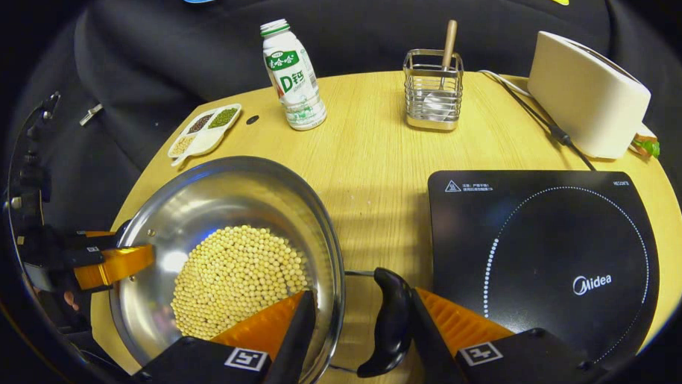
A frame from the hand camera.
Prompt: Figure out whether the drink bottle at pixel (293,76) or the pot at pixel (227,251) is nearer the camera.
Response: The pot.

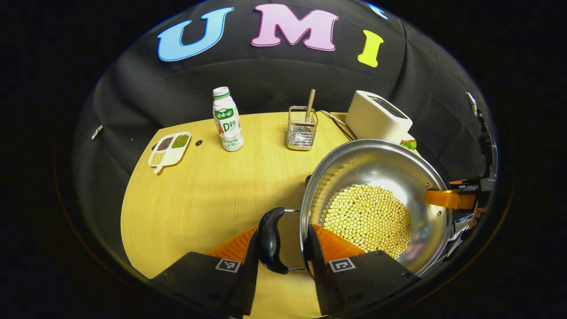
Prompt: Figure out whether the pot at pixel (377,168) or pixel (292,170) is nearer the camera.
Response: The pot at pixel (377,168).

